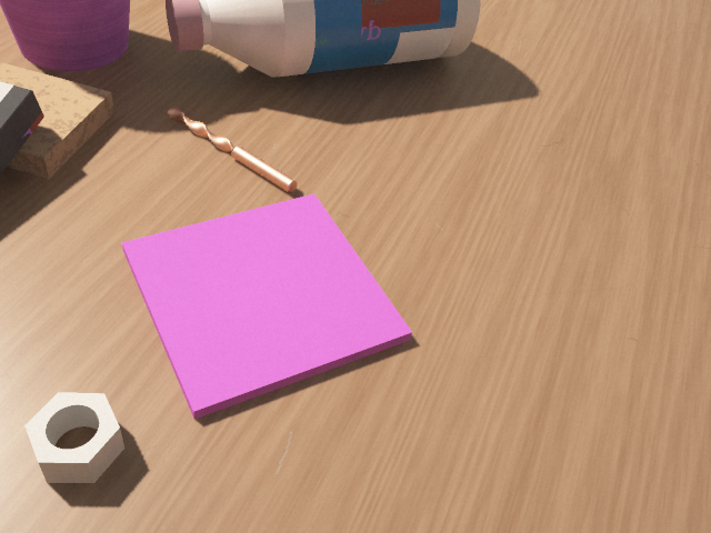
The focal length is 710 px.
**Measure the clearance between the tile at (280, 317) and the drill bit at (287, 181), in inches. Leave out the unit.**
0.3

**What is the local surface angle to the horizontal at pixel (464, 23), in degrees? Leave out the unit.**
87

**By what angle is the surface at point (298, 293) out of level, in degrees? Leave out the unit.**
0

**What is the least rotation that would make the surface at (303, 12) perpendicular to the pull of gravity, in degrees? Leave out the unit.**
63

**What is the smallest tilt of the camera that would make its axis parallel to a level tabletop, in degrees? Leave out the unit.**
46

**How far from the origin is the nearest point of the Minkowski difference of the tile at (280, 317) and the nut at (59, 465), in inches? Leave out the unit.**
1.0

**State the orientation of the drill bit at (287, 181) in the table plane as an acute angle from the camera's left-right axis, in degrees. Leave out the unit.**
38

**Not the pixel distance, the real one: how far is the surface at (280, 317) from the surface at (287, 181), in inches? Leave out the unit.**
3.2

